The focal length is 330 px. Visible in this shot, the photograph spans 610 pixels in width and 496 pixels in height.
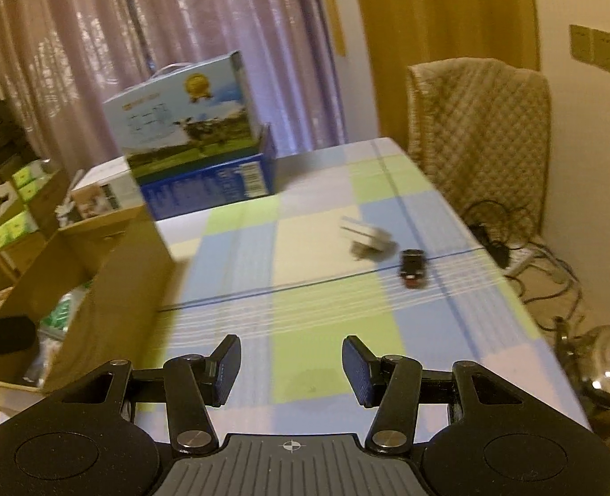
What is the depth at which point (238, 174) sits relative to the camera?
637 millimetres

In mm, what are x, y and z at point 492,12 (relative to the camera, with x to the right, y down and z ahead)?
(476, -596, 581)

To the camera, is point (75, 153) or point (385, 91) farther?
point (75, 153)

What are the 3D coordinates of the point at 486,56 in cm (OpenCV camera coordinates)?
(46.7, -49.2, 65.5)

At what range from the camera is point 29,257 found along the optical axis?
3.457 ft

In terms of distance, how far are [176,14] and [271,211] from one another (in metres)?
1.29

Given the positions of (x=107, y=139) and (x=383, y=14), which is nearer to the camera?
(x=383, y=14)

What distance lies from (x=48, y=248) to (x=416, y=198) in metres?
0.66

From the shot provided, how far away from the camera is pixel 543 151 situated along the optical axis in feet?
2.39

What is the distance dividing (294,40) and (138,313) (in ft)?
4.45

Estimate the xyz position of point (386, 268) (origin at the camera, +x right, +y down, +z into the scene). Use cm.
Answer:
(11.2, 2.8, 44.9)

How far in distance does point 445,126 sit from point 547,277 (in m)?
0.49

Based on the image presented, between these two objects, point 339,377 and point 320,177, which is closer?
point 339,377

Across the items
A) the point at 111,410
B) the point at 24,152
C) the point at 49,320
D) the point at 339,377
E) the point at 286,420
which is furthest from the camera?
the point at 24,152

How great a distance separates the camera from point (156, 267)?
0.48 meters

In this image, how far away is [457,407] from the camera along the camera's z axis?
68 millimetres

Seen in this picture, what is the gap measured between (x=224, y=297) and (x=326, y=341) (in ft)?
0.56

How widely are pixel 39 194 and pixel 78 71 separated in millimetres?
765

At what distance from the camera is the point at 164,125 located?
566mm

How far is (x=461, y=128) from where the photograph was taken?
71.0cm

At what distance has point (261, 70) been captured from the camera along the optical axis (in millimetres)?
1406

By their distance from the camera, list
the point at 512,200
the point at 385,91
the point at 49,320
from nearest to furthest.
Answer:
the point at 49,320 → the point at 385,91 → the point at 512,200

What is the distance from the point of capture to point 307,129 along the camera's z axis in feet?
5.17
